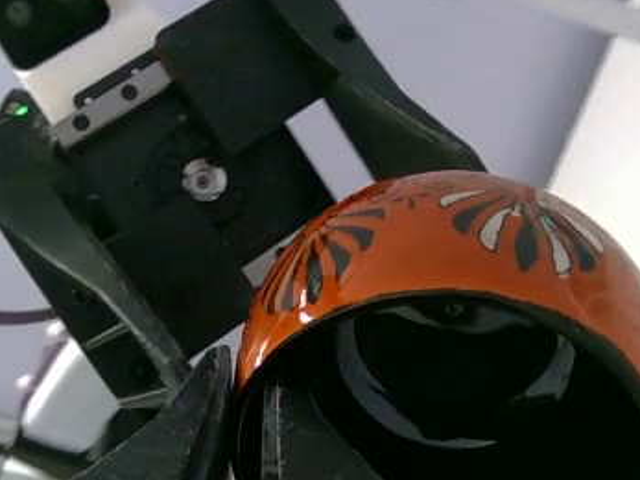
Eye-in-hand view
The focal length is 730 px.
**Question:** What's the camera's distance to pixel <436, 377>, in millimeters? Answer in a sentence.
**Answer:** From the lens, pixel <436, 377> is about 163 millimeters away.

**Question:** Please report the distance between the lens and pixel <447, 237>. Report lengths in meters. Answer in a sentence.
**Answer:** Pixel <447, 237> sits 0.117 meters from the camera.

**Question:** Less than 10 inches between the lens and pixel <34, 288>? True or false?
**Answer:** false

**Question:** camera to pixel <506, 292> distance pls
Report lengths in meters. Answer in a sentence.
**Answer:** The estimated depth of pixel <506, 292> from the camera is 0.109 meters.

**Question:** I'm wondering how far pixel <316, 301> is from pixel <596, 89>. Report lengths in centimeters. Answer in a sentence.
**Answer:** The Euclidean distance from pixel <596, 89> to pixel <316, 301> measures 69.2 centimeters.

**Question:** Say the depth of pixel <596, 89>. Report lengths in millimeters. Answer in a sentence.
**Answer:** The distance from the camera to pixel <596, 89> is 734 millimeters.

